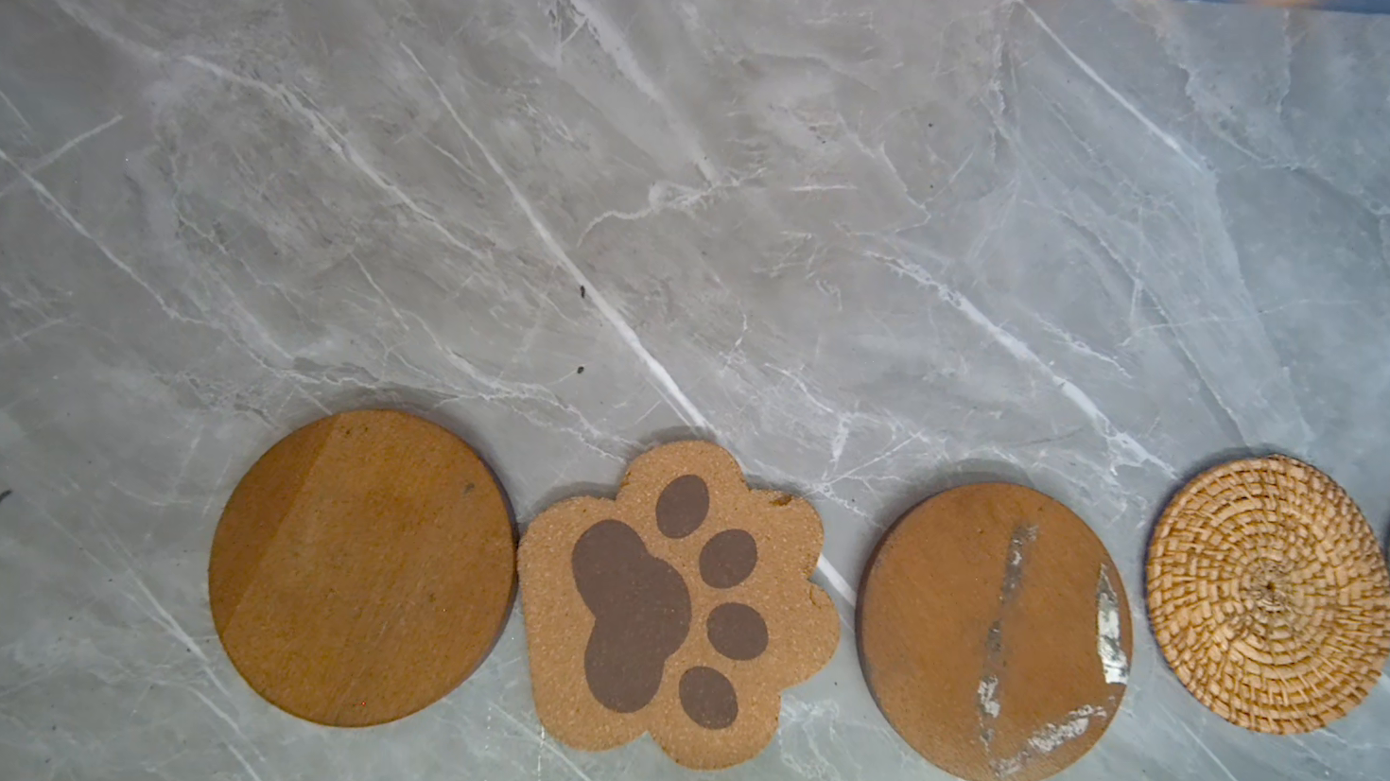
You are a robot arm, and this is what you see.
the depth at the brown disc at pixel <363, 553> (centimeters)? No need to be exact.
24 cm
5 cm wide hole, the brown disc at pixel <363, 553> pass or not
Nope
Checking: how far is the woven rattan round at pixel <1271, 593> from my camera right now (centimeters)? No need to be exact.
27 cm
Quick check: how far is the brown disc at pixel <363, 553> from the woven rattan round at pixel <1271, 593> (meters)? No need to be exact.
0.36 m
